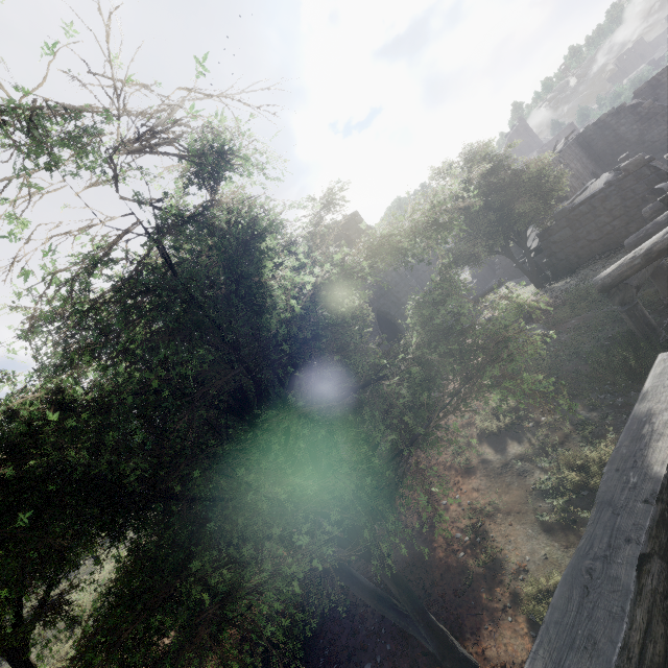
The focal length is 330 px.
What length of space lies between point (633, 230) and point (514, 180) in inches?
198

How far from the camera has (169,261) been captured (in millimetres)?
2238

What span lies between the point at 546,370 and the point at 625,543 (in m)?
8.19

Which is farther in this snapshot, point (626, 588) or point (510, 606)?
point (510, 606)

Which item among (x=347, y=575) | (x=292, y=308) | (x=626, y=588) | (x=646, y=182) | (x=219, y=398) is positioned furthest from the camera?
(x=646, y=182)

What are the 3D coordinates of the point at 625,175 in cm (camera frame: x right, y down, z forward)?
(1114, -604, 1276)

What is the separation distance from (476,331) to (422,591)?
5115 millimetres

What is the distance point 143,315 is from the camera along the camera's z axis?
2.32 m

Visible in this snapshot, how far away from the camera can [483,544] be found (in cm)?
600

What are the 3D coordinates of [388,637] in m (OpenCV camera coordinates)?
(0.91, 5.01, 5.52)

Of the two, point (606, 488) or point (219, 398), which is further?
point (219, 398)

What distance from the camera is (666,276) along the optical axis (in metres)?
8.70

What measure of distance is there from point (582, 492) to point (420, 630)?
3685 millimetres

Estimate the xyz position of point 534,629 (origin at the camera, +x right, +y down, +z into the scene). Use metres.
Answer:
(2.81, 4.14, 4.67)

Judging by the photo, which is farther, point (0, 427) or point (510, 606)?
point (510, 606)

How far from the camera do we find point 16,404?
2859mm

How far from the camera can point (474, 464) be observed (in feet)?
24.7

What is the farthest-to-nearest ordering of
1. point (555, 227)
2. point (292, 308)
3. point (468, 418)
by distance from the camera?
point (555, 227) → point (468, 418) → point (292, 308)

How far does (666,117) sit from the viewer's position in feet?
79.4

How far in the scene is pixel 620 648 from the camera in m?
1.70

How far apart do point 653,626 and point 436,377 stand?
2114mm

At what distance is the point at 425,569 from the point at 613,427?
465 centimetres

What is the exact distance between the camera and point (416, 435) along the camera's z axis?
3537 millimetres
